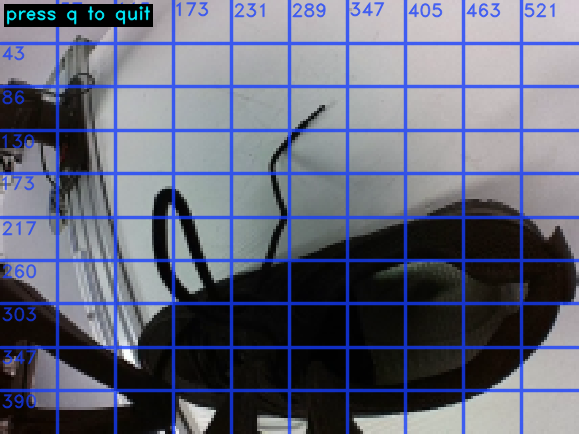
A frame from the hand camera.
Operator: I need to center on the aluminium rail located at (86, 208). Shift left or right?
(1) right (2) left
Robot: (2)
